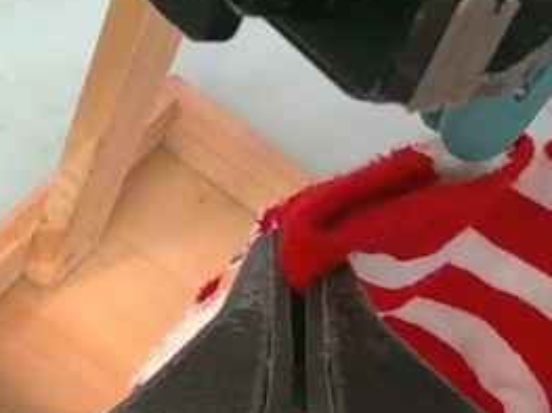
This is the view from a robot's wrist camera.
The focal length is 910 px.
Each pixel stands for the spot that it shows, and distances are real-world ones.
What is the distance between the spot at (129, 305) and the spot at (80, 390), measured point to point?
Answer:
Measured in 3D, the distance from the spot at (129, 305) to the spot at (80, 390) is 5.6 centimetres.
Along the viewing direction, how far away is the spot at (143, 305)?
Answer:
In camera coordinates, the spot at (143, 305) has a depth of 50.9 centimetres.
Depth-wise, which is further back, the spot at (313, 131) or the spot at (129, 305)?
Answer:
When the spot at (313, 131) and the spot at (129, 305) are compared by camera distance, the farther is the spot at (313, 131).
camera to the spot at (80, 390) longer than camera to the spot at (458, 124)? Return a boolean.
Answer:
True
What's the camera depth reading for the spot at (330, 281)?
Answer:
The distance between the lens and the spot at (330, 281) is 12.0 centimetres.
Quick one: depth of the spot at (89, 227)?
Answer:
The spot at (89, 227) has a depth from the camera of 47.2 centimetres.
